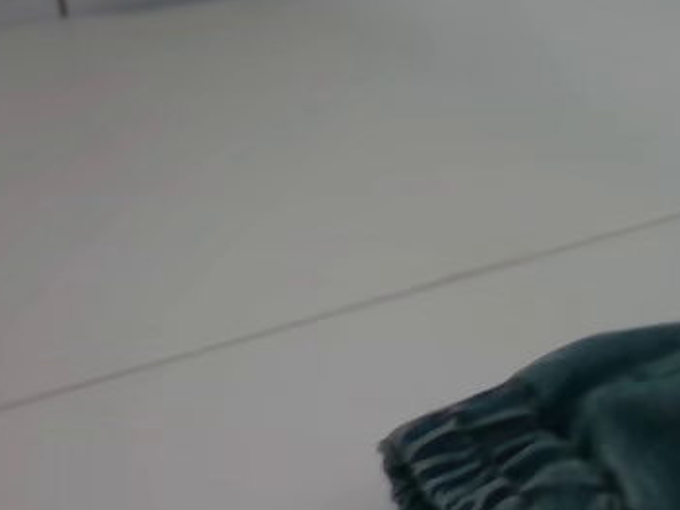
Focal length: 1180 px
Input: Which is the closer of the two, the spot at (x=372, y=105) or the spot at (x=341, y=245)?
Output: the spot at (x=341, y=245)
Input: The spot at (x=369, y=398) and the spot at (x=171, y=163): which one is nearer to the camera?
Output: the spot at (x=369, y=398)
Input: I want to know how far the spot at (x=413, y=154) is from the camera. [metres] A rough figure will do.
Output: around 0.60 m
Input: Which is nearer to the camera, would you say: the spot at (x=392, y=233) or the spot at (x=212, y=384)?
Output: the spot at (x=212, y=384)
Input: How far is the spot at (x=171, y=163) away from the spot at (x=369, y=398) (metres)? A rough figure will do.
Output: around 0.27 m
